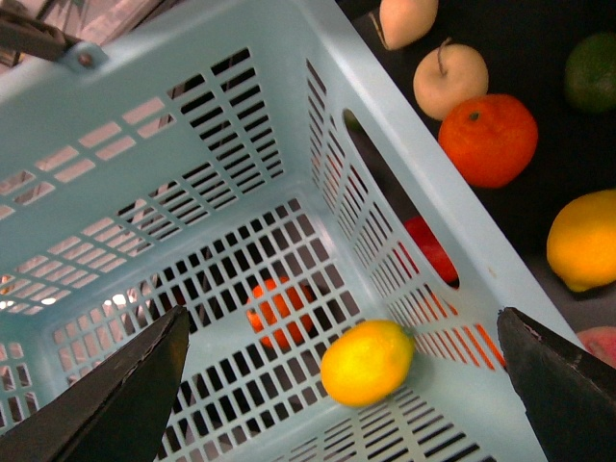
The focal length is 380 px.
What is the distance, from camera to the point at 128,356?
0.077m

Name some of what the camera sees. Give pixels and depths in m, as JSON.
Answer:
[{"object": "lemon", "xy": [368, 361], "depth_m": 0.281}, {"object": "basket", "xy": [433, 164], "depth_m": 0.158}]

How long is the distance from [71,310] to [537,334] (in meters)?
0.403

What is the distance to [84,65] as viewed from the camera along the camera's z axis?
18.2 centimetres

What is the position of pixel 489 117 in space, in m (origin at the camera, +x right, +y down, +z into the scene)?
(0.168, -0.110, 0.354)

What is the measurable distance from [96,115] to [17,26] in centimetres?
5.4

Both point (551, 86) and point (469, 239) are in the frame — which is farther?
point (551, 86)

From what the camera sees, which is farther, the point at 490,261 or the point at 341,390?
the point at 341,390

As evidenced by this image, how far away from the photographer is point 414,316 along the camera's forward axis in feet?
0.897

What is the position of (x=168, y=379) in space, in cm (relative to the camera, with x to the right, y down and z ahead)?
(-3.2, 3.3, 8.8)

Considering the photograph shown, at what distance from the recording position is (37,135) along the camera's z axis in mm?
197

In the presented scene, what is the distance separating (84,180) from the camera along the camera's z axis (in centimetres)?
24.4

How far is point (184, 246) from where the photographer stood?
371 millimetres

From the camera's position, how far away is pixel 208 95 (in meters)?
0.287

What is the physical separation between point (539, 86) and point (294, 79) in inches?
12.94

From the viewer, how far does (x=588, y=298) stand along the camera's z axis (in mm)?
333

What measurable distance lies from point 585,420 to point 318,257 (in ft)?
0.983

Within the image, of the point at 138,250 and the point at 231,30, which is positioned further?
the point at 138,250
